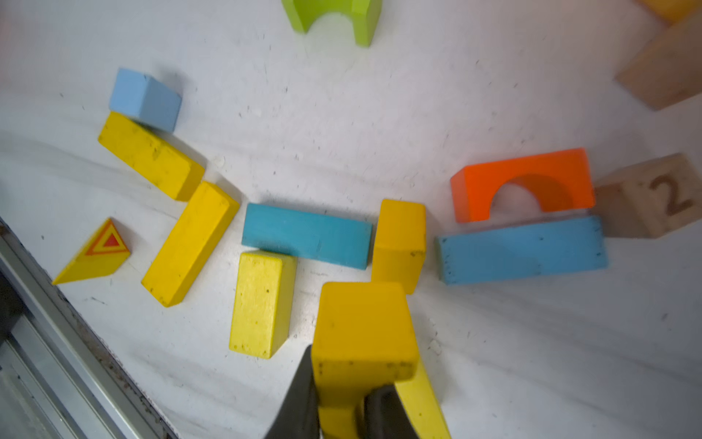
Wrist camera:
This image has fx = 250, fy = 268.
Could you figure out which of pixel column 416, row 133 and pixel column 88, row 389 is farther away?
pixel column 88, row 389
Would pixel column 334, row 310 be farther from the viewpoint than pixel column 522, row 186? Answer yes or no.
no
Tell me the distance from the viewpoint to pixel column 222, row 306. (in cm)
~19.2 cm
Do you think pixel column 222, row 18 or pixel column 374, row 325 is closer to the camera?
pixel column 374, row 325
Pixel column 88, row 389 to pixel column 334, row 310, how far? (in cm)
~27.5 cm
